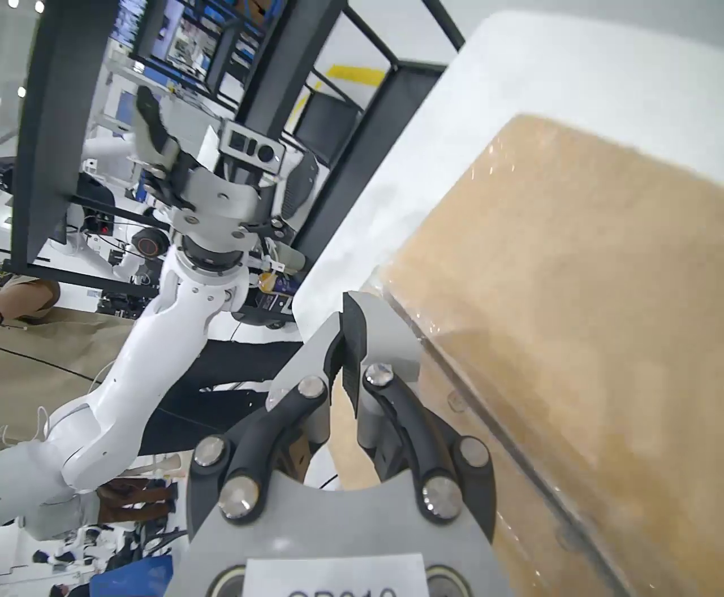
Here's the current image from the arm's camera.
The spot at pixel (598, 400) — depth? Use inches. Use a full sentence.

The z-distance from the camera to the spot at pixel (598, 400) is 4.2 in.

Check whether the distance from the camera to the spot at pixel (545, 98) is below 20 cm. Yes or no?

No

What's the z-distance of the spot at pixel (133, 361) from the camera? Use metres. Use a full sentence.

Looking through the camera, the spot at pixel (133, 361) is about 0.333 m away.

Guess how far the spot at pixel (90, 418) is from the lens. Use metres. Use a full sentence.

The spot at pixel (90, 418) appears at a camera distance of 0.349 m.

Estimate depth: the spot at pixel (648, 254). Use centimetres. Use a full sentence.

Looking through the camera, the spot at pixel (648, 254) is about 10.1 cm away.

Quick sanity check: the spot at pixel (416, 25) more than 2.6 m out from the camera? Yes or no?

No

